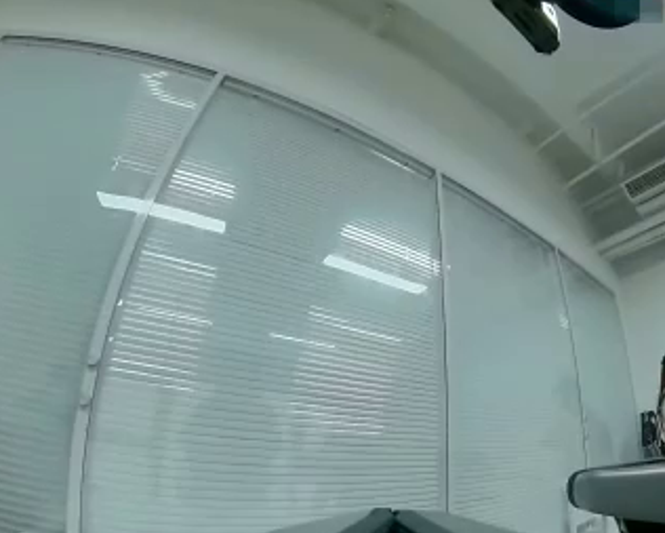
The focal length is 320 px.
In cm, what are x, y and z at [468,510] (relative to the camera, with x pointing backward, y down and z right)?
(-85.2, 87.1, 48.0)

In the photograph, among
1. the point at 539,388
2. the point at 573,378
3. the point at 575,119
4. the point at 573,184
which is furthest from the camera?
the point at 573,184

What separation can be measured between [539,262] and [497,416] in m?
1.152

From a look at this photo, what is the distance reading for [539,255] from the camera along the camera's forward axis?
1840mm

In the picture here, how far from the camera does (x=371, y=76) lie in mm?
1860

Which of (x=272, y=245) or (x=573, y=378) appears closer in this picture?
(x=272, y=245)

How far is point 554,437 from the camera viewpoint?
1196 millimetres

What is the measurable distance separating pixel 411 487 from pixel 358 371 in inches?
17.08

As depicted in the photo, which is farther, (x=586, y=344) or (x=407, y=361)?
(x=586, y=344)

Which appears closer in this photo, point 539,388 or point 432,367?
point 432,367

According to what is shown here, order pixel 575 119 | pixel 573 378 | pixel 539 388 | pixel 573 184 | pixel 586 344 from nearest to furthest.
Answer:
pixel 539 388 → pixel 573 378 → pixel 586 344 → pixel 575 119 → pixel 573 184

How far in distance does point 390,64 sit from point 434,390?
2064 mm

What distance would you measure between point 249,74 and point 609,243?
311.5 cm

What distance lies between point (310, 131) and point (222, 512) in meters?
1.428

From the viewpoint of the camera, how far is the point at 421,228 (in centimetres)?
142.6

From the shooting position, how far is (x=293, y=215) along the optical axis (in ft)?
3.832

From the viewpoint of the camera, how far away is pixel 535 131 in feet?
8.307

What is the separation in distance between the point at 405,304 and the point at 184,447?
0.878m

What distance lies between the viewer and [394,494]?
81.3 cm

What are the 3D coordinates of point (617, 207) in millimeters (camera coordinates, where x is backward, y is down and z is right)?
(-2530, -787, 2772)

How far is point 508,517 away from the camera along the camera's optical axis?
35.23 inches

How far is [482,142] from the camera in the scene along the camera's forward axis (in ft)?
7.010

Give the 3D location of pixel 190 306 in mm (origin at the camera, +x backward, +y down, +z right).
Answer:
(-874, 97, -397)
